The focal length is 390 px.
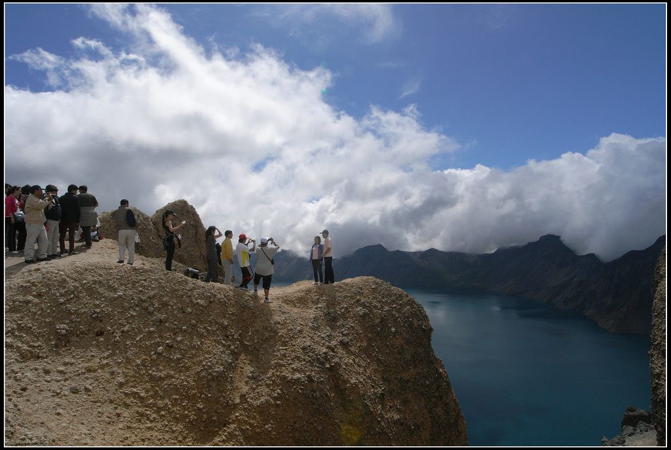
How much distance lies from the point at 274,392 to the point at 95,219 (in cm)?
1334

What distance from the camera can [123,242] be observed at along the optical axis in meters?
17.5

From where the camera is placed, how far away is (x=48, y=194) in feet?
57.6

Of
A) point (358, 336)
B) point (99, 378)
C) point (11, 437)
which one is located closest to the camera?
point (11, 437)

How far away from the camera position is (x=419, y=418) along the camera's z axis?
20078 mm

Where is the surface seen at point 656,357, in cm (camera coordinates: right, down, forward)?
(1504, 624, 1845)

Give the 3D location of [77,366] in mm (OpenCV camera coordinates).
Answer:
(-8766, 4812, 13383)

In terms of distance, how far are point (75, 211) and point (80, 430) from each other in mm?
11178

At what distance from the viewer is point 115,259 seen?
19344mm

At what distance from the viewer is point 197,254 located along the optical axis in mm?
32000

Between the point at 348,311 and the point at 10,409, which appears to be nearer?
the point at 10,409

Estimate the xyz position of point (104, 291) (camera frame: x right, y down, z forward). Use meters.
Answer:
(-9.34, 2.70, 15.92)

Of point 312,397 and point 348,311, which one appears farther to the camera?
point 348,311

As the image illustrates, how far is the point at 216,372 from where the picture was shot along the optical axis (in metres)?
15.3

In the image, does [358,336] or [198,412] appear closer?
[198,412]

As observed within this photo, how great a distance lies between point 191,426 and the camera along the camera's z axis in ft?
44.7

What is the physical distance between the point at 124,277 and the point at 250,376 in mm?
6832

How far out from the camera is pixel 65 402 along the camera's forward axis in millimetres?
12070

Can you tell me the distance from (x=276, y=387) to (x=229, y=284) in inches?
227

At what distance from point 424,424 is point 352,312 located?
665 cm

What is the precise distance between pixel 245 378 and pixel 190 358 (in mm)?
2352

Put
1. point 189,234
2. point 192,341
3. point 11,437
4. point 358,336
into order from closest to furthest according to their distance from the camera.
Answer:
1. point 11,437
2. point 192,341
3. point 358,336
4. point 189,234

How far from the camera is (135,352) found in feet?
47.7
